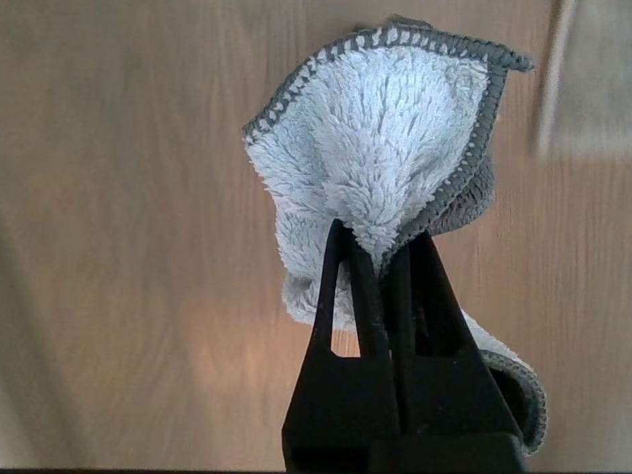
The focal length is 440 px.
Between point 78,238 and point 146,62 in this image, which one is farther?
point 78,238

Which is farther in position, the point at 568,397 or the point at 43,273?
the point at 568,397

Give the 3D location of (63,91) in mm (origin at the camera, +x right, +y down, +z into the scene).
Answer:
(-165, -95, 297)

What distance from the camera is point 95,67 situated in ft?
0.954

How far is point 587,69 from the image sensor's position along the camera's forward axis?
280 mm

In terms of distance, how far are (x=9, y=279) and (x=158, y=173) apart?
0.150m

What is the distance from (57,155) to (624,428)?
0.572 metres

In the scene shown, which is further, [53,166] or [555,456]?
[555,456]

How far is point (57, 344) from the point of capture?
38.6 cm

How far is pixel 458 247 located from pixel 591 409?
0.798 feet

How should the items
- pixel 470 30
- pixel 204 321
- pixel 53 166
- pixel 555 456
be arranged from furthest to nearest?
pixel 555 456 → pixel 204 321 → pixel 53 166 → pixel 470 30

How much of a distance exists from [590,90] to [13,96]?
14.95 inches

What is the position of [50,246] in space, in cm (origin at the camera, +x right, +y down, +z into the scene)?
(-20.2, 0.7, 34.6)

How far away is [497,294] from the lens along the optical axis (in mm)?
368

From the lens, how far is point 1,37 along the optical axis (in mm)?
283

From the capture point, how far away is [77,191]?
1.075ft

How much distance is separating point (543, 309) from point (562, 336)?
0.039 meters

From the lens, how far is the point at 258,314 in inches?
14.89

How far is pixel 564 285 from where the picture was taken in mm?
363

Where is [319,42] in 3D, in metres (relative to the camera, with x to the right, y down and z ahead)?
(0.002, -0.124, 0.284)

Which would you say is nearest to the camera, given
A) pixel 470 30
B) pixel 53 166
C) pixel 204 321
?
pixel 470 30

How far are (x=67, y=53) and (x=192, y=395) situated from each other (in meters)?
0.297

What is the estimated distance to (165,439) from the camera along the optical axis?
17.40 inches
